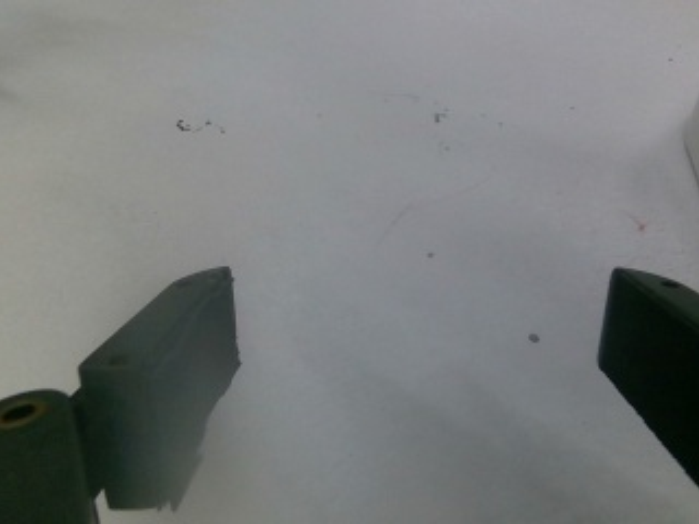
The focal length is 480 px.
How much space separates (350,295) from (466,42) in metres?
0.189

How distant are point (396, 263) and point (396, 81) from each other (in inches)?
5.01

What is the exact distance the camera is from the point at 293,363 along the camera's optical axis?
0.486ft

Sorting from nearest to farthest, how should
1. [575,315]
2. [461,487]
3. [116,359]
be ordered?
[116,359], [461,487], [575,315]

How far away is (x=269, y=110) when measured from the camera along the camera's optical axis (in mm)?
248

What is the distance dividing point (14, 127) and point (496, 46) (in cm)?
27.0

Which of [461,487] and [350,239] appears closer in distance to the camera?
[461,487]

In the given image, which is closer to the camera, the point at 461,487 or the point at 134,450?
the point at 134,450

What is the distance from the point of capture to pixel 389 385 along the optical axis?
139 mm

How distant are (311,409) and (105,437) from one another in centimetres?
7.8

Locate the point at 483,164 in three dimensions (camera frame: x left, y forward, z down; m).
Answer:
(-0.057, 0.198, -0.041)

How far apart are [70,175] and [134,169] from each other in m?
0.031

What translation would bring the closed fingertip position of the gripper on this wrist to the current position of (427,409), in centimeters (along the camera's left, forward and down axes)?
(-0.7, 2.0, 3.5)

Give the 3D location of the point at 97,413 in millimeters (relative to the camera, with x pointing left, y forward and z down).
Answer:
(33, 64, 20)

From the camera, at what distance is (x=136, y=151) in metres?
0.237

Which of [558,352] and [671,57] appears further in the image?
[671,57]

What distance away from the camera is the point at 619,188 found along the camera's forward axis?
0.178 meters

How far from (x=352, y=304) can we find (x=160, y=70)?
219mm

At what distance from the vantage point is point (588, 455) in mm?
118

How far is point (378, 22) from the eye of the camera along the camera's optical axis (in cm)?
30.2

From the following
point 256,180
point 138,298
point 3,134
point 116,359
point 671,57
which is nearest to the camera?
point 116,359

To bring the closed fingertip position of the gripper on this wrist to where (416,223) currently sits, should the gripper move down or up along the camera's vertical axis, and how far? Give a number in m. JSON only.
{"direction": "up", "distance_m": 0.021}

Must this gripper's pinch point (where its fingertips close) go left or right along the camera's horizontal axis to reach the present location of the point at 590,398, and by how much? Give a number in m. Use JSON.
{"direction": "right", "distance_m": 0.052}

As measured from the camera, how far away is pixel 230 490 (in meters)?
0.126

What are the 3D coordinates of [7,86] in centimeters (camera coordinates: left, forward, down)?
(21.1, 30.3, -10.9)

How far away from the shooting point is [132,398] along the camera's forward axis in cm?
6.3

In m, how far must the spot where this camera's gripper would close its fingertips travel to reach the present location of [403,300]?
0.047
